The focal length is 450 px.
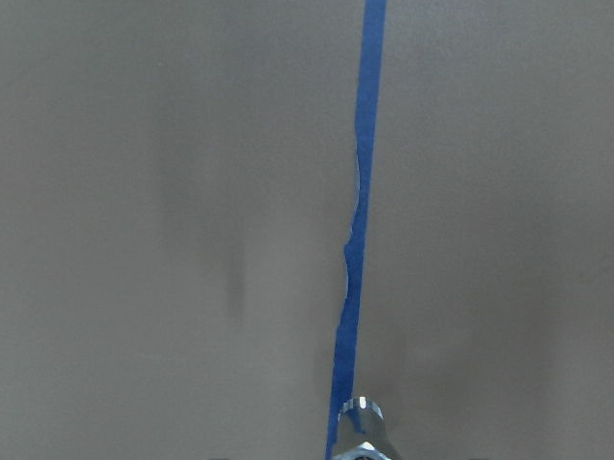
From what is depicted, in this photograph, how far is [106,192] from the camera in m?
0.226

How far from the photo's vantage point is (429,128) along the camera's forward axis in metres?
0.209

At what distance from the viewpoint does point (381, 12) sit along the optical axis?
0.212m

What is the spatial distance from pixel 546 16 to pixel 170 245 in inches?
8.18

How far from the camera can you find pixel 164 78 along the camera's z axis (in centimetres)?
22.3

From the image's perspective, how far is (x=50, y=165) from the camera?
230 mm

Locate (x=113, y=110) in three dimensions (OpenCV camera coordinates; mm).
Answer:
(-97, -61, 226)

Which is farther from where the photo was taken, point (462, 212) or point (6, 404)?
point (6, 404)

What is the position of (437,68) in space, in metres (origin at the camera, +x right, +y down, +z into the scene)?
(0.061, -0.076, 0.209)

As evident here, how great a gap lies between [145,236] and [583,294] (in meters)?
0.209

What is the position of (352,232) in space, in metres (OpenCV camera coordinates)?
(0.022, 0.001, 0.213)

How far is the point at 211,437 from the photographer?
0.220m

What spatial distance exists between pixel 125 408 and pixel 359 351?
121 millimetres

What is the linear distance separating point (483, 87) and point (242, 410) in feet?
0.628

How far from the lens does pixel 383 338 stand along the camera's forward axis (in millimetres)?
211

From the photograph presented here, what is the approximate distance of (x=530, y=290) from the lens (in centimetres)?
20.5

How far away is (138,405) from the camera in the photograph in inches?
8.83

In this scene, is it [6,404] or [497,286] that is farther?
[6,404]

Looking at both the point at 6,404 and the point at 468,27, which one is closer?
the point at 468,27

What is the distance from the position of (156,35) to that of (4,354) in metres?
0.182

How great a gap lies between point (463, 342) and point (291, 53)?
159mm
